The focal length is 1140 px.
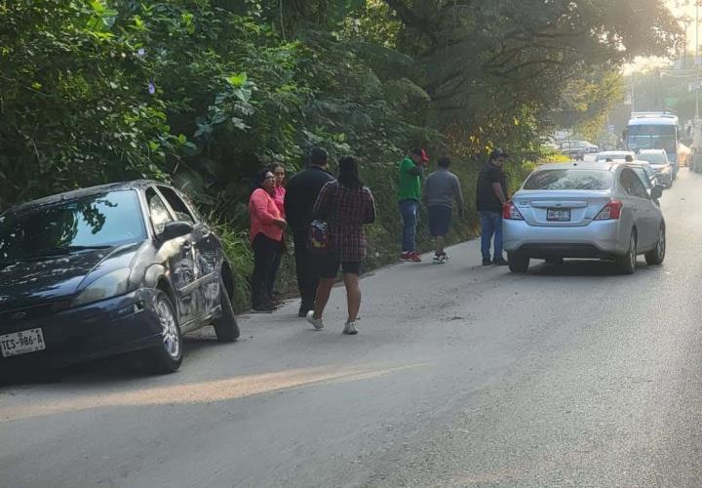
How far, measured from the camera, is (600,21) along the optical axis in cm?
2572

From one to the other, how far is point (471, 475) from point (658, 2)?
22116 millimetres

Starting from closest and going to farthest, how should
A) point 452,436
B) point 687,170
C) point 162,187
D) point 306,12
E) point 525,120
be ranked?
point 452,436 < point 162,187 < point 306,12 < point 525,120 < point 687,170

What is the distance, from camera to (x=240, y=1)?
19.0m

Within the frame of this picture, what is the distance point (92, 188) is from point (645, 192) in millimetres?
9932

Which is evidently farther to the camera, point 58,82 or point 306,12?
point 306,12

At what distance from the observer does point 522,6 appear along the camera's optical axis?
24.0 m

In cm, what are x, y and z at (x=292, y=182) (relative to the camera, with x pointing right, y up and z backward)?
(-66, 69, -1273)

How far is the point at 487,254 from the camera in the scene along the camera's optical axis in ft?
60.1

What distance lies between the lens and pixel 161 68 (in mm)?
16016

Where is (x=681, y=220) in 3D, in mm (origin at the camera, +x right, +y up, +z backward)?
(8362, 605, -28938)

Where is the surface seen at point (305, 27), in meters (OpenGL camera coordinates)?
(-0.84, 4.02, -21.25)

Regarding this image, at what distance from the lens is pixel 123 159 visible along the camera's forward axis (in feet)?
44.7

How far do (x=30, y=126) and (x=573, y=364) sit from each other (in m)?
6.63

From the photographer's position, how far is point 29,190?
12789mm

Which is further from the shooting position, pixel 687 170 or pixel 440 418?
pixel 687 170

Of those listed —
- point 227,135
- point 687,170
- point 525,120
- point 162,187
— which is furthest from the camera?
point 687,170

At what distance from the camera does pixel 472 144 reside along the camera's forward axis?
32.2m

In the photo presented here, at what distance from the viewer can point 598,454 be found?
6.36 m

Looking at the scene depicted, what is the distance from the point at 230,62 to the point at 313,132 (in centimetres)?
263

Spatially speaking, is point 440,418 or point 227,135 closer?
point 440,418

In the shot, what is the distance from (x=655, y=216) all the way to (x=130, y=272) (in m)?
10.8

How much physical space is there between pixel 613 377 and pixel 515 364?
0.89m
